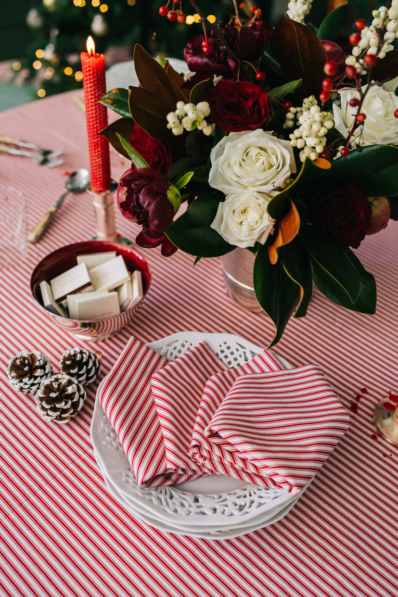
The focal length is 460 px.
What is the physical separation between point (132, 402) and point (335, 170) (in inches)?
16.1

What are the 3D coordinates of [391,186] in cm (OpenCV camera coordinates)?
(25, -14, 59)

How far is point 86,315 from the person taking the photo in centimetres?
74

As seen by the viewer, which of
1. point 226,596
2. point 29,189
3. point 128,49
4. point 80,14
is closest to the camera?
point 226,596

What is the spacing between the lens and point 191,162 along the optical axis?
0.63 metres

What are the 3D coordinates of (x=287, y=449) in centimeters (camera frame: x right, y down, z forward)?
(11, 19, 57)

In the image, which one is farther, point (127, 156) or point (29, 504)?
point (127, 156)

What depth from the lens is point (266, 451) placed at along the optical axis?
0.56m

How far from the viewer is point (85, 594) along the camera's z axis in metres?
0.54

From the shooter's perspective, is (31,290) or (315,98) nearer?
(315,98)

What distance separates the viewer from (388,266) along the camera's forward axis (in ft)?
3.16

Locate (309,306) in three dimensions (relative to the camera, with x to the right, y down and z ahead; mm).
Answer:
(211, 15, 880)

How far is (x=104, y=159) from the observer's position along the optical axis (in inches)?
32.4

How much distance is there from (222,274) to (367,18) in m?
2.06

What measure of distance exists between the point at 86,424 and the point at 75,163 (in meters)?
0.71

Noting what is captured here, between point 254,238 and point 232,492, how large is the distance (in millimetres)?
320

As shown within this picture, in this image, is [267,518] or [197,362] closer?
[267,518]

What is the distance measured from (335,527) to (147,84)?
641 millimetres

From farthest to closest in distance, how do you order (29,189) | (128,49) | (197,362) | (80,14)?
1. (128,49)
2. (80,14)
3. (29,189)
4. (197,362)

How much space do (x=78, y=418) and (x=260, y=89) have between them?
0.52 meters

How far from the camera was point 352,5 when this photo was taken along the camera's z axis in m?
2.46

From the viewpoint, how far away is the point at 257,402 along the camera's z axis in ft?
1.98

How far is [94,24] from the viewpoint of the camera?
7.20 ft
